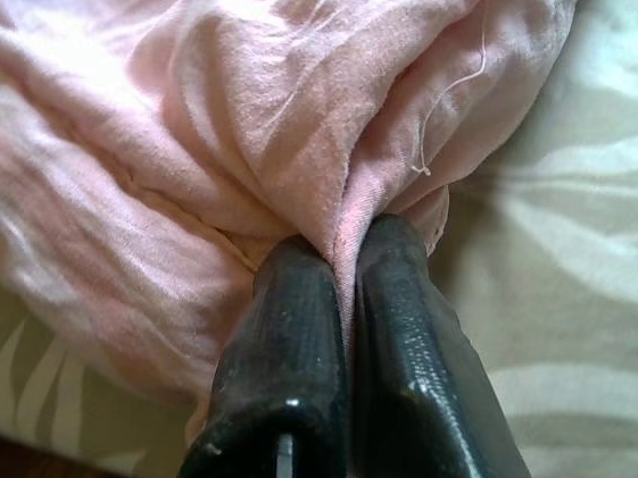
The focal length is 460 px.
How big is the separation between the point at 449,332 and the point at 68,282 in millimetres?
93

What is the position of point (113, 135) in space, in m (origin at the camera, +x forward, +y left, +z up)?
(0.109, 0.050, 0.025)

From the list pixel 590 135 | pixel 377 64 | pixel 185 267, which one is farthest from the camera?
pixel 590 135

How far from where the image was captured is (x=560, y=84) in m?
0.154

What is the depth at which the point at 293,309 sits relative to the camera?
0.063 m

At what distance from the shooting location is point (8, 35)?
126 millimetres

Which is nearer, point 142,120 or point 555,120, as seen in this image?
point 142,120

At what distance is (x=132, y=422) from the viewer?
123 millimetres

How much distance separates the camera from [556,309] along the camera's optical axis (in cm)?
12.1

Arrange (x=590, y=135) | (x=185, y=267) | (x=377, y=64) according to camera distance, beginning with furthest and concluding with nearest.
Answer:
(x=590, y=135) → (x=185, y=267) → (x=377, y=64)

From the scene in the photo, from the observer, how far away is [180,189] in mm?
105

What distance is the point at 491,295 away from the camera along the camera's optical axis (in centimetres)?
12.4

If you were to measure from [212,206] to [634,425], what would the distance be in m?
0.115

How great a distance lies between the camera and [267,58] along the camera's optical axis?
0.303ft

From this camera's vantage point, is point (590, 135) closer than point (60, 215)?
No

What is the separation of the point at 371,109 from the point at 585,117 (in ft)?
0.328

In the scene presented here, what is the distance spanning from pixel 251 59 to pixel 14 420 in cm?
12.4

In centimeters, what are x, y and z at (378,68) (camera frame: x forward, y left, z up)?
(8.4, -1.1, 3.1)

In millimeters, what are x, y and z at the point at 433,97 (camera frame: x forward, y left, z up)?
(94, -23, 29)

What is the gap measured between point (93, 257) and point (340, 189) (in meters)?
0.064

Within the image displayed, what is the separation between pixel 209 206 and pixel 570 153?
11.0cm

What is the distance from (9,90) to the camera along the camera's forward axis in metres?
0.122

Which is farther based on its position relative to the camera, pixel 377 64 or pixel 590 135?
pixel 590 135
